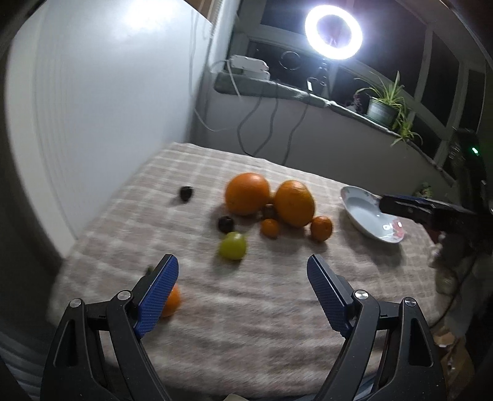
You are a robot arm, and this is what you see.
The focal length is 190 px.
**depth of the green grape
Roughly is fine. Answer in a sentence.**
Along the camera's viewing axis, the green grape is 22 cm out.

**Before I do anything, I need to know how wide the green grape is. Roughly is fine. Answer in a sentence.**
From the image, the width of the green grape is estimated at 3 cm.

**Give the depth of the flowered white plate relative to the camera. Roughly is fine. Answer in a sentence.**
The image puts the flowered white plate at a depth of 34 cm.

